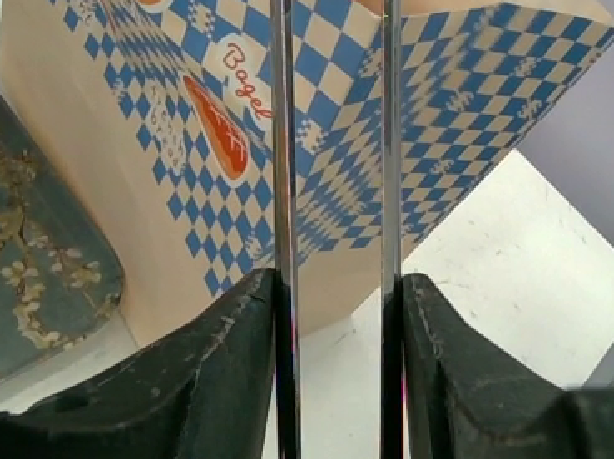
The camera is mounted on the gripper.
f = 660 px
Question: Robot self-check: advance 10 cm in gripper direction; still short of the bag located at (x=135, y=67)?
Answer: yes

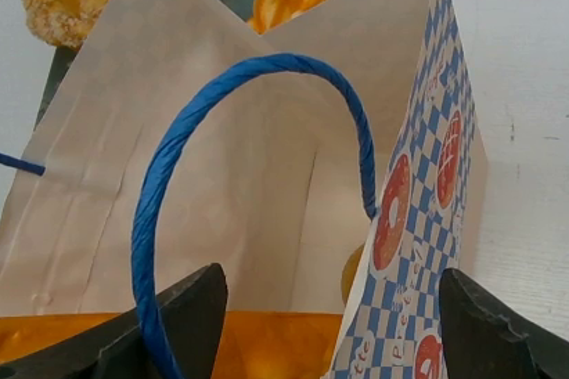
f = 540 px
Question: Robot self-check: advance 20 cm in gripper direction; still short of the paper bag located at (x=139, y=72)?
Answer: no

